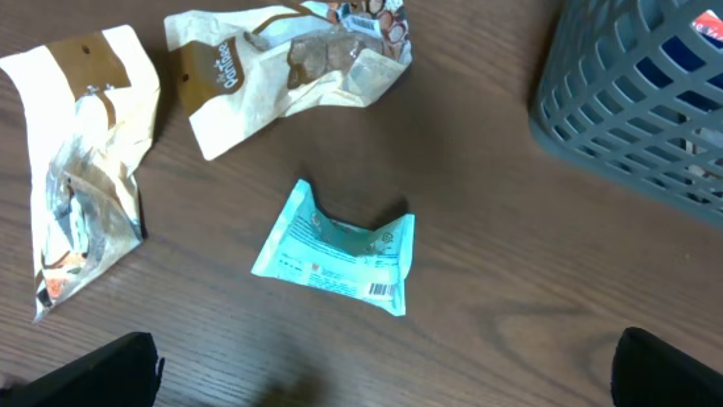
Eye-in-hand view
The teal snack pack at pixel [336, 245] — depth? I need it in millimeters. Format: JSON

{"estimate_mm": 336}

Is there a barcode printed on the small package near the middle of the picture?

Yes, there is

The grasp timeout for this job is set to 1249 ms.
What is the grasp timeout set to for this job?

1249 ms

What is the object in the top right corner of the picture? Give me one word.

Basket

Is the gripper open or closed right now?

Open

